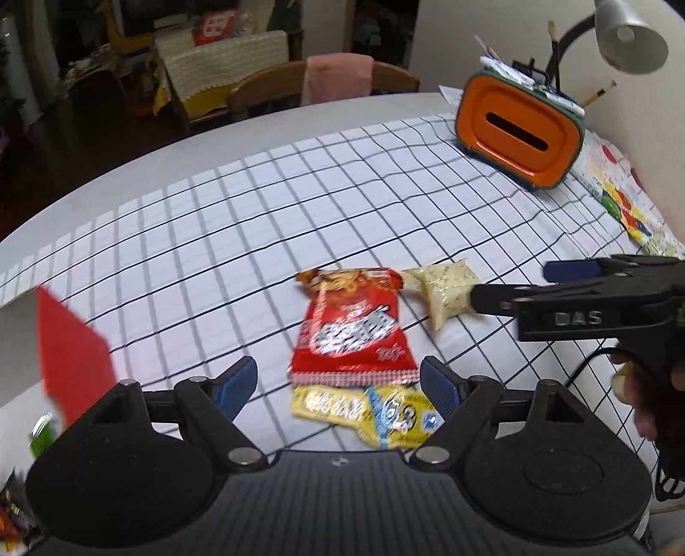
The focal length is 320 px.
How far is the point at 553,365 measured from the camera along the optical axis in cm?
26.5

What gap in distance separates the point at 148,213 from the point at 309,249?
21.6 cm

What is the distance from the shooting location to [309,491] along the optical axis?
49 mm

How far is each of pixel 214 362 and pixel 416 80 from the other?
71.8cm

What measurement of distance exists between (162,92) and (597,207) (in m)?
2.017

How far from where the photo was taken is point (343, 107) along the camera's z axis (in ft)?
1.643

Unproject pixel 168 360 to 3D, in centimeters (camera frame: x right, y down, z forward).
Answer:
(-15.0, 6.6, 25.1)

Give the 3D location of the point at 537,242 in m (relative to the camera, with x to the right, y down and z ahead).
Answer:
(0.255, -0.056, 0.355)

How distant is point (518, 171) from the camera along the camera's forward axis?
40.0 centimetres

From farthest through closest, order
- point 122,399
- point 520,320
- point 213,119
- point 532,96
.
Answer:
point 213,119 → point 532,96 → point 520,320 → point 122,399

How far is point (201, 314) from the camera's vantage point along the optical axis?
10.93 inches

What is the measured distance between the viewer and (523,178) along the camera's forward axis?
0.402m

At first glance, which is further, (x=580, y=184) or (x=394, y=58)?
(x=394, y=58)

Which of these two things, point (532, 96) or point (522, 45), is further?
point (522, 45)

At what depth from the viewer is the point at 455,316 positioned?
0.290m

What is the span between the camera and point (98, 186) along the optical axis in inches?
14.85

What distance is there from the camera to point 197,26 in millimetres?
1590

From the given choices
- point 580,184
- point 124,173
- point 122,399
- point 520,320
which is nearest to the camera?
point 122,399

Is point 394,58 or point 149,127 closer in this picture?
point 149,127

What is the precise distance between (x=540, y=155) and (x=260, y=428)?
0.473 m

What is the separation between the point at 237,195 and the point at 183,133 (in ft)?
5.712

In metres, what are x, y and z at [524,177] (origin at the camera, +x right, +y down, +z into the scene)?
(0.274, -0.161, 0.399)

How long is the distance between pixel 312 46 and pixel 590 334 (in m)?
2.134
